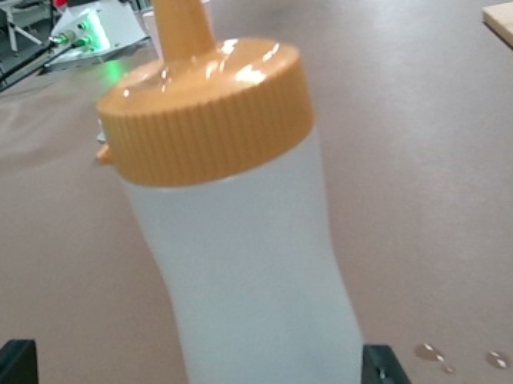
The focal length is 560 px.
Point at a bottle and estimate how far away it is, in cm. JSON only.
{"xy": [210, 130], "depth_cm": 11.7}
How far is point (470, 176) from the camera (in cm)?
37.5
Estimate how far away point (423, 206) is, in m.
0.35
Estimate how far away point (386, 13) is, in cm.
89.8
